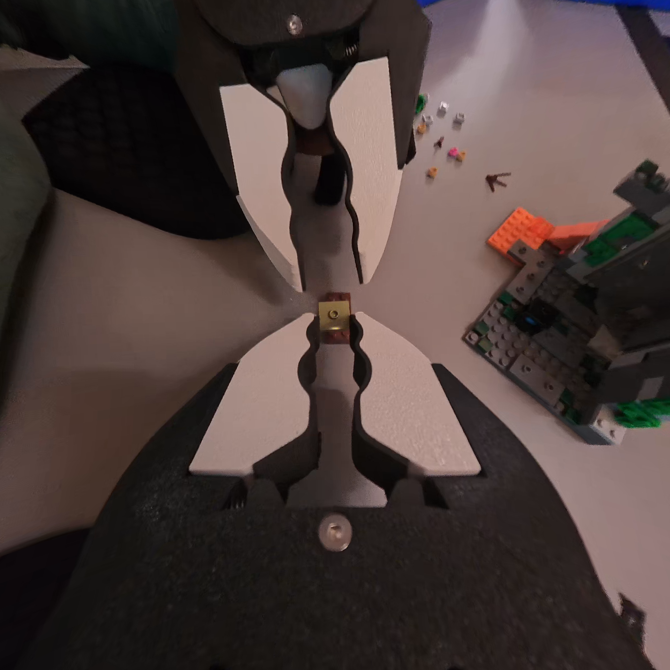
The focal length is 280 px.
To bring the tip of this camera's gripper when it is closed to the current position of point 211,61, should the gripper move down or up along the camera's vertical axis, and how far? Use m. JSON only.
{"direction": "up", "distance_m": 0.102}

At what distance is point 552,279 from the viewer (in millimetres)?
206

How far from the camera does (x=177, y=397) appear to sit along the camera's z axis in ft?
0.526

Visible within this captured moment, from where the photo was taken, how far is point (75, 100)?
0.204 m

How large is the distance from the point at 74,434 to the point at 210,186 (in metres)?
0.168

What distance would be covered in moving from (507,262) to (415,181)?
0.325 feet

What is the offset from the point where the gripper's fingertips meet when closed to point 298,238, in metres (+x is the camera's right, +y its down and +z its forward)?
(-0.026, -0.061, 0.061)

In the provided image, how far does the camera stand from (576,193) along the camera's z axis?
0.807ft

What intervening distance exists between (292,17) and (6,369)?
0.224 meters

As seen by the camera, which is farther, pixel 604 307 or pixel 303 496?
pixel 604 307

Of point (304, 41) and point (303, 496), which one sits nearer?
point (304, 41)

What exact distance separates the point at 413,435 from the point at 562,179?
1.001 ft

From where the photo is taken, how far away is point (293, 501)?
5.83 inches

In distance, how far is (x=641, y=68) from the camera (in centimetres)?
32.6

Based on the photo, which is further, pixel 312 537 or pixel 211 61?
pixel 211 61

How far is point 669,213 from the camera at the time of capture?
15.0 centimetres

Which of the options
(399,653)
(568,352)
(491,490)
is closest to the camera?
(399,653)

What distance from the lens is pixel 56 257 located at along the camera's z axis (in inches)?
7.19

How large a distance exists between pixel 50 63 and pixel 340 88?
0.311 m

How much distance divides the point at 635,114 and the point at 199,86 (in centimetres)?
43.1

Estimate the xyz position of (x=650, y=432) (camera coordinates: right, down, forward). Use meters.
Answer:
(0.199, 0.061, 0.177)

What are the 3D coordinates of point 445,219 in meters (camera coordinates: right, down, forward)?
(0.088, -0.092, 0.223)

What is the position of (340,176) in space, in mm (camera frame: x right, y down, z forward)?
(4, -119, 211)

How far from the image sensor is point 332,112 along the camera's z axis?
119mm

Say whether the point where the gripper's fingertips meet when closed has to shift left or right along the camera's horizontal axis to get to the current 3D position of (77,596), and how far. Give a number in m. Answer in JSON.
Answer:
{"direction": "left", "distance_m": 0.042}

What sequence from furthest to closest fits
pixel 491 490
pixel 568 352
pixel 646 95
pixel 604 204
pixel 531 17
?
pixel 531 17
pixel 646 95
pixel 604 204
pixel 568 352
pixel 491 490

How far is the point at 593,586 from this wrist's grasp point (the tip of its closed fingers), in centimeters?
11.8
